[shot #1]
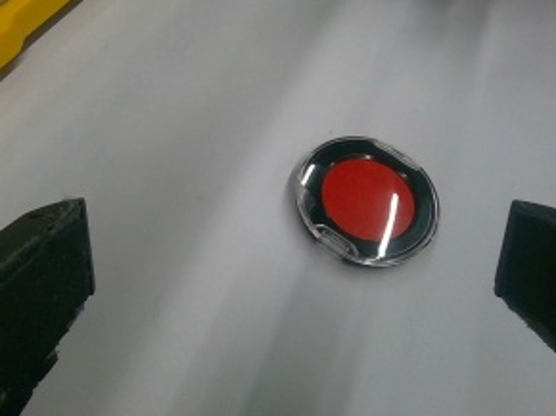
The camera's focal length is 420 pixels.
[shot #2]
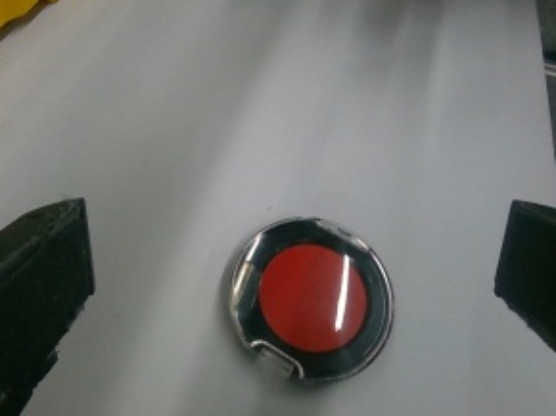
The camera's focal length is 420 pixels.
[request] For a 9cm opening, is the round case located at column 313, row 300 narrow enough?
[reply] Yep
